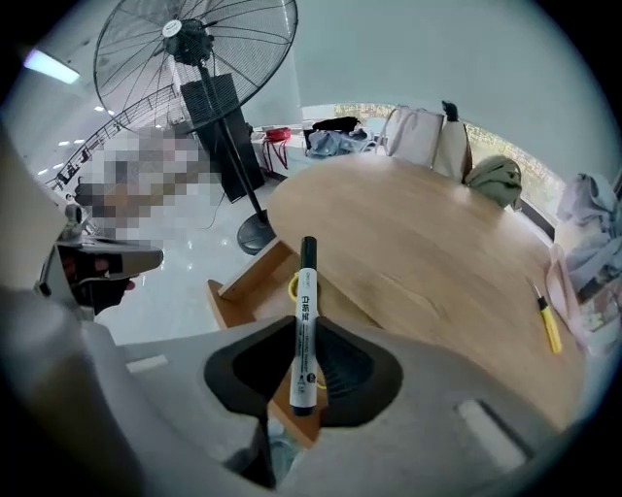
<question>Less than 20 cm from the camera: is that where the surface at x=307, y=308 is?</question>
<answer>Yes</answer>
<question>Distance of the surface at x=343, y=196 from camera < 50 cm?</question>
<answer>Yes</answer>
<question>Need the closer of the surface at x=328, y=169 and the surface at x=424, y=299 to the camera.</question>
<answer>Looks like the surface at x=424, y=299.</answer>
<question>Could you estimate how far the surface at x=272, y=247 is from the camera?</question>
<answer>It's roughly 30.5 cm from the lens.</answer>
